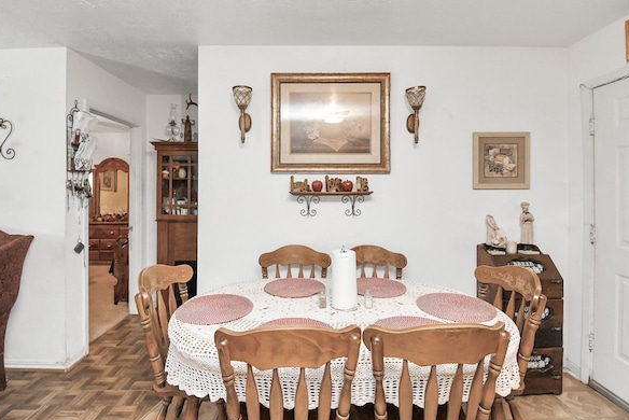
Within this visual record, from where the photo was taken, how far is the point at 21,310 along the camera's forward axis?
2.75 metres

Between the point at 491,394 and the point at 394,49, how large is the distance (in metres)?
2.46

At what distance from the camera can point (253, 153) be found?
9.12 feet

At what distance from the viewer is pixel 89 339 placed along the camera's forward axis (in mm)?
3308

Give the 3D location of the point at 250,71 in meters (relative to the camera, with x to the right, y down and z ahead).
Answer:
(-0.50, -1.07, 2.77)

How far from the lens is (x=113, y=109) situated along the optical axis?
3383 mm

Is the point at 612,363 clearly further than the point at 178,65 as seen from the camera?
No

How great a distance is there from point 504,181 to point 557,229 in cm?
57

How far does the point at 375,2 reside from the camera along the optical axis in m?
2.15

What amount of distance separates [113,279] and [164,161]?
116 inches

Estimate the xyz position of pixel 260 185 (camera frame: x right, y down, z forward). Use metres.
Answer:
(-0.43, -0.19, 2.79)

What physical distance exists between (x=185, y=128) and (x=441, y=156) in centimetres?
255

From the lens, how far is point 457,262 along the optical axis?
2844 millimetres

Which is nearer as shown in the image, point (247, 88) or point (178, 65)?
point (247, 88)

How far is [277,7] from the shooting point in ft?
7.16

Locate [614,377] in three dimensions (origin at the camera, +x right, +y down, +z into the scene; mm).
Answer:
(2008, 1123, 2453)

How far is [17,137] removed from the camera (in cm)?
275

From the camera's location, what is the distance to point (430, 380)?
119cm

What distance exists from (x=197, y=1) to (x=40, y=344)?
2.78 metres

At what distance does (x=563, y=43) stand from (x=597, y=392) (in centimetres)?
254
